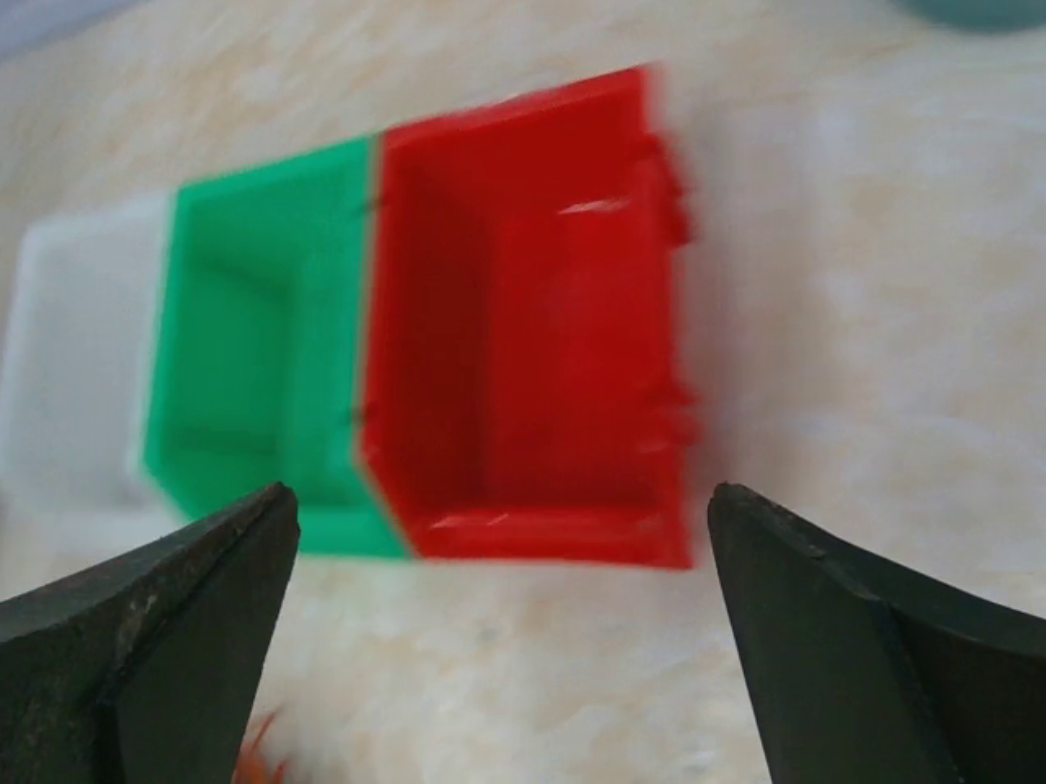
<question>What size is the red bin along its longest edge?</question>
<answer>17.9 cm</answer>
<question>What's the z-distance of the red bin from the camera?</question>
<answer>33.2 cm</answer>
